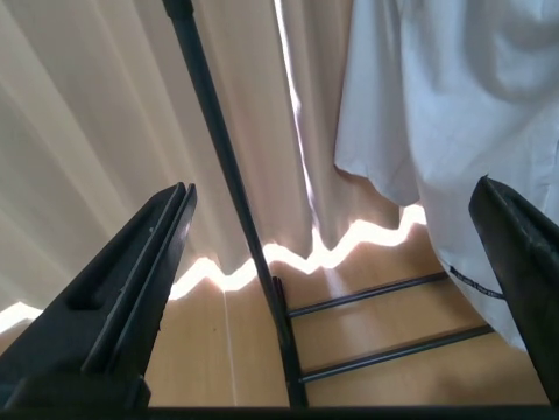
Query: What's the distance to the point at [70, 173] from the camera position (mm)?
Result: about 684mm
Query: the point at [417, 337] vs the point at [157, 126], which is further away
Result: the point at [417, 337]
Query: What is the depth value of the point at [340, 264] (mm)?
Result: about 977mm
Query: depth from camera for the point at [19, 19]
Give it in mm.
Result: about 518mm
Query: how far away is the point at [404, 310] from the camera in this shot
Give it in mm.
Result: about 864mm
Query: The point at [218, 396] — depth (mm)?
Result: about 816mm
